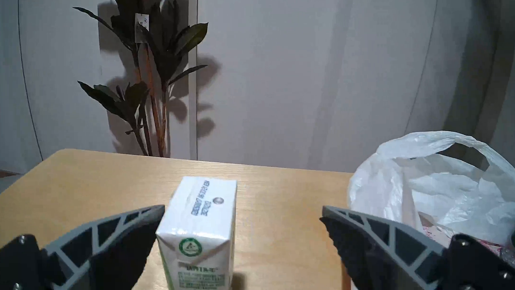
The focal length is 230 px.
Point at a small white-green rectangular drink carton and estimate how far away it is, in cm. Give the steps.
Position in the image: (194, 233)
Opposite edges: (161, 259), (233, 262)
Apparent span = √((233 - 161)² + (262 - 259)²) = 72 px
True span ≈ 3.5 cm
Distance from the camera = focal length · true span / apparent span = 230 · 3.5 / 72 = 11.2 cm
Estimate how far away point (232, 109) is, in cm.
150.4
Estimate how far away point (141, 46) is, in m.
1.04
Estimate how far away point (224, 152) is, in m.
1.64
